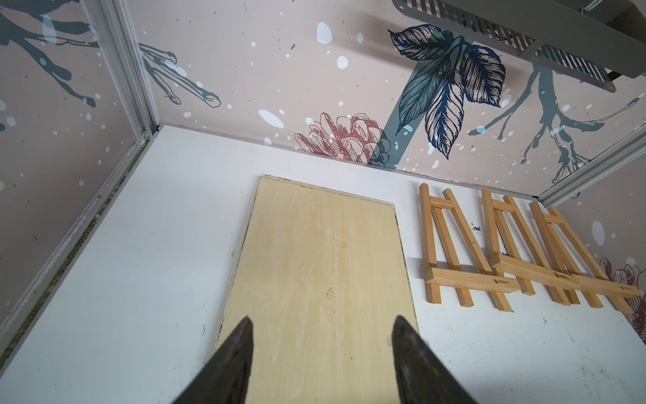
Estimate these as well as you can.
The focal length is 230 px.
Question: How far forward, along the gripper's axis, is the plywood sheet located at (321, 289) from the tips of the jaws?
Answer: 19.7 cm

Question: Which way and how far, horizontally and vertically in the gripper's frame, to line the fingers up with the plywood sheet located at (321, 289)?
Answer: right by 0.1 cm; down by 19.5 cm

